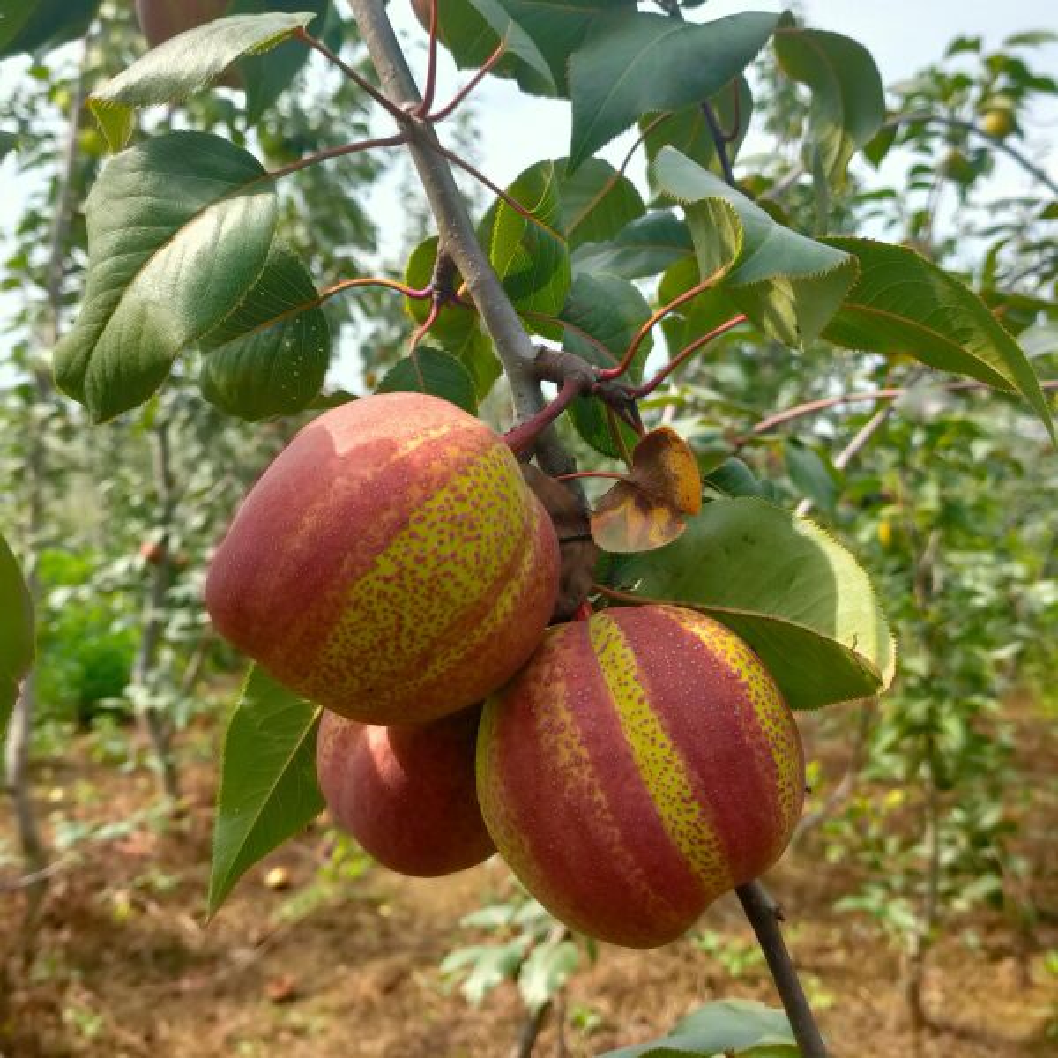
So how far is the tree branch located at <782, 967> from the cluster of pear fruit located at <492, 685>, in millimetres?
95 mm
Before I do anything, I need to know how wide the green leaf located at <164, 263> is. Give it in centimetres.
4.2 cm
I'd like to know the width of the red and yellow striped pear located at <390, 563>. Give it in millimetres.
79 mm
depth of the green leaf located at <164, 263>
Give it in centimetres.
37.1 cm
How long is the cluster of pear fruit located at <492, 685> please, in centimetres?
14.4 cm
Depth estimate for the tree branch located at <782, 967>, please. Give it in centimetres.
36.4 cm
